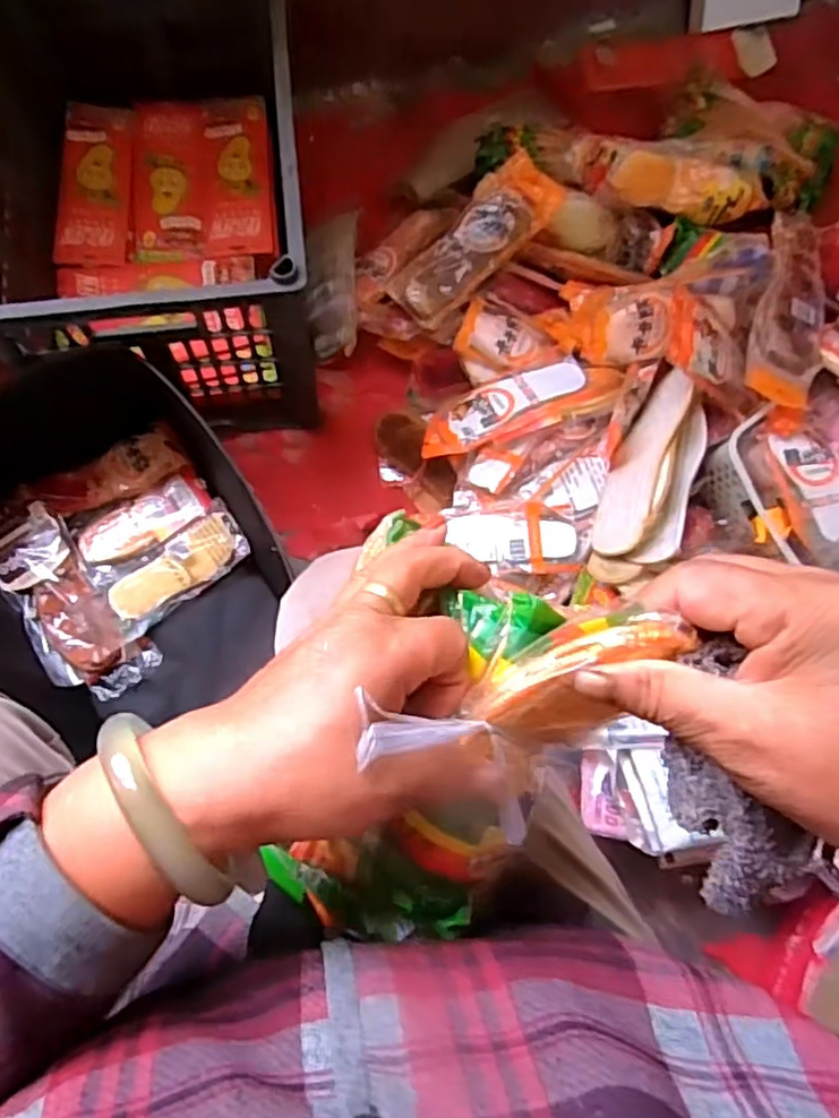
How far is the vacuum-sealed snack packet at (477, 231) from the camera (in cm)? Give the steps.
Endpoints: (545, 173), (407, 314)
Physical span ≈ 24.1 cm
Span in pixels = √((545 − 407)² + (314 − 173)²) = 197 px
Focal length ≈ 720 px
Depth = focal length × physical span ÷ span in pixels = 720 × 24.1 ÷ 197 = 88.1 cm
